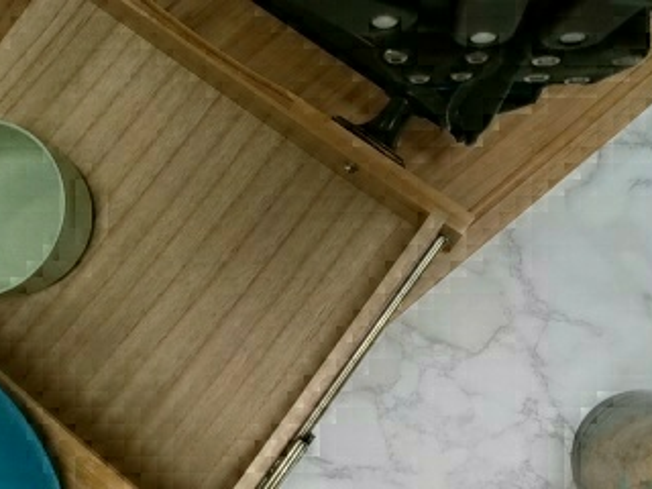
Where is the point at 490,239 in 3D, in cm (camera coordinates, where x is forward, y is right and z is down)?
(42.4, 11.1, -0.3)

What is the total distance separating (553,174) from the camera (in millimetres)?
422

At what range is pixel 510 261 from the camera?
437 mm

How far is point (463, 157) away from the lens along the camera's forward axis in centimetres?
43.1

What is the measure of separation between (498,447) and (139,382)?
247mm

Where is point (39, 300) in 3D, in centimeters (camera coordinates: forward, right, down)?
(44.2, -19.8, 3.9)

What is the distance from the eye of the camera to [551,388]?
42.8 cm

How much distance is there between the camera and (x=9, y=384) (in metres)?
0.328

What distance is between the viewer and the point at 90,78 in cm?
45.2

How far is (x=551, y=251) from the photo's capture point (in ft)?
1.426

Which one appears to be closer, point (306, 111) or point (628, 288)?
point (306, 111)

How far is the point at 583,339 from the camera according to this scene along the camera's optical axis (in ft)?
1.404

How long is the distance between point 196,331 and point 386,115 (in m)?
0.193

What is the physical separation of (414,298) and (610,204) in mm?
150

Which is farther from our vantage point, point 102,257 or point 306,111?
point 102,257

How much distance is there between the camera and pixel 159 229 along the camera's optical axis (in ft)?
1.435

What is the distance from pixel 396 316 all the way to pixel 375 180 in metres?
0.125

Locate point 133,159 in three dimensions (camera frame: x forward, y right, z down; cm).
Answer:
(44.3, -13.5, -5.9)

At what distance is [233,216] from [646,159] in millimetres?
288
